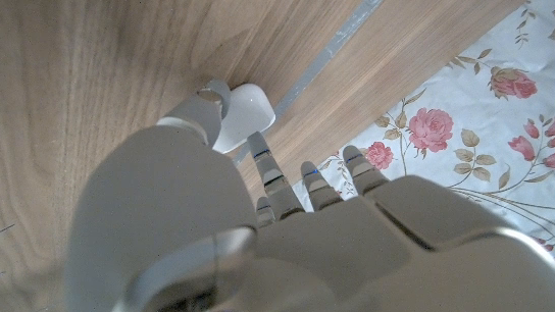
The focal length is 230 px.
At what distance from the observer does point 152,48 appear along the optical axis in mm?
110

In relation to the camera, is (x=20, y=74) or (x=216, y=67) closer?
(x=20, y=74)

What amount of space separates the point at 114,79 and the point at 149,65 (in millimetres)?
18

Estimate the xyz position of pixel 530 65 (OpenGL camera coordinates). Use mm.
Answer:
(313, 103, -305)

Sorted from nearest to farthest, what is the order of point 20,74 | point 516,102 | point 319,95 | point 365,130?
point 20,74 → point 319,95 → point 516,102 → point 365,130

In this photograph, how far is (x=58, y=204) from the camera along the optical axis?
0.564ft

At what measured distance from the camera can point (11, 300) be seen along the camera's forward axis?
28.9 centimetres

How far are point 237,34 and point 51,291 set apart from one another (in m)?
0.47

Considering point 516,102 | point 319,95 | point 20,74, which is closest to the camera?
point 20,74

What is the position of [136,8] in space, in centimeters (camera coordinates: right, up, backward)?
(-6.1, 5.8, -9.3)

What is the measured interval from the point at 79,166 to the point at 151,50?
102 mm

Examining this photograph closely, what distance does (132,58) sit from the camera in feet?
0.36

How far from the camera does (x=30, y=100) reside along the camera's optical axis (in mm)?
100

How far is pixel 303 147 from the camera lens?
35.1 cm

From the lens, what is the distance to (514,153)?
0.32m

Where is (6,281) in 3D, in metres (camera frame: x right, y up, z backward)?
(-0.306, -0.131, -0.237)

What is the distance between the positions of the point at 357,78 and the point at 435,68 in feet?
0.59

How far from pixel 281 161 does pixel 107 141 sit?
24.4 cm

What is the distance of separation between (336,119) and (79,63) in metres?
0.28

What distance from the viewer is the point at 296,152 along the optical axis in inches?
14.00

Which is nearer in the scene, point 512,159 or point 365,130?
point 512,159

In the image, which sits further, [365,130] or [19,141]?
[365,130]

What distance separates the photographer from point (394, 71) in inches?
11.11
